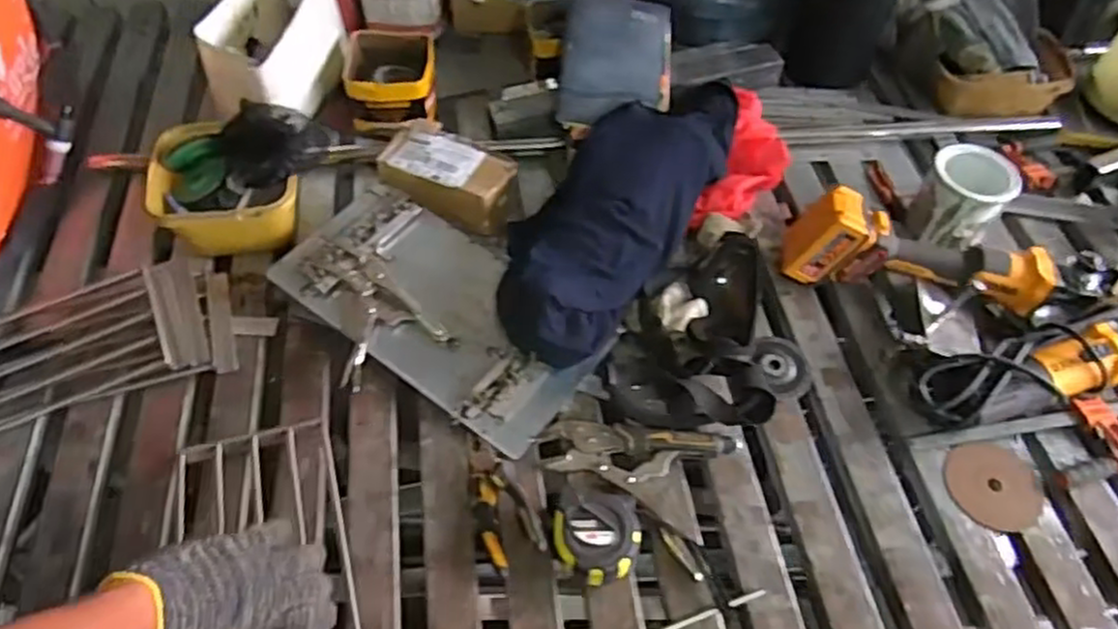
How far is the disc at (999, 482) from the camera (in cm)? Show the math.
Opposite edges: (945, 487), (1043, 487)
Actual size ≈ 10.5 cm
Size in the image = 1043 − 945 = 98 px
Focal length ≈ 750 px
Depth = focal length × actual size / size in the image = 750 × 10.5 / 98 = 80.4 cm
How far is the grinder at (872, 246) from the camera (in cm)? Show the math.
Opposite edges: (783, 232), (1060, 274)
Actual size ≈ 34.2 cm
Size in the image = √((1060 − 783)² + (274 − 232)²) = 280 px
Depth = focal length × actual size / size in the image = 750 × 34.2 / 280 = 91.6 cm
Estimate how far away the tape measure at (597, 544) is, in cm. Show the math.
Opposite edges: (597, 490), (597, 587)
Actual size ≈ 9.5 cm
Size in the image = 587 − 490 = 97 px
Depth = focal length × actual size / size in the image = 750 × 9.5 / 97 = 73.5 cm
